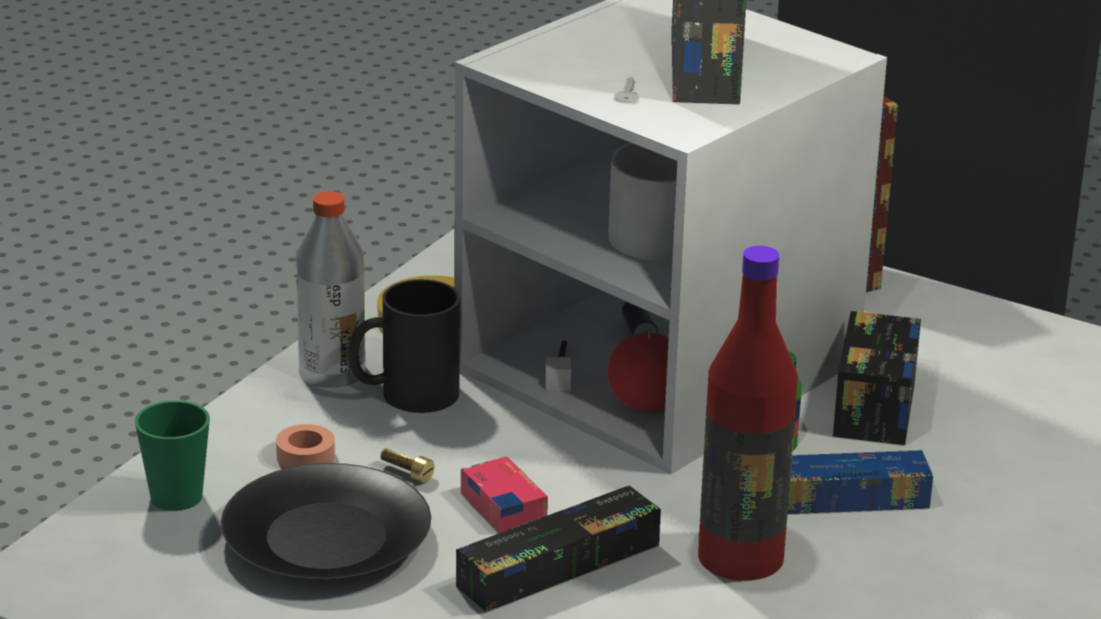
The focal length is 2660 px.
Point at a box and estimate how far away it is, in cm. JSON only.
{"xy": [876, 377], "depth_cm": 248.7}
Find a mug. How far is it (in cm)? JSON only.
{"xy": [415, 346], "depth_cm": 251.4}
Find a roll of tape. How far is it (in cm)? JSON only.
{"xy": [308, 439], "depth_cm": 248.6}
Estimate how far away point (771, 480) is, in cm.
227.0
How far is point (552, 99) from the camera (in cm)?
239.9
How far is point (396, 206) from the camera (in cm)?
467.2
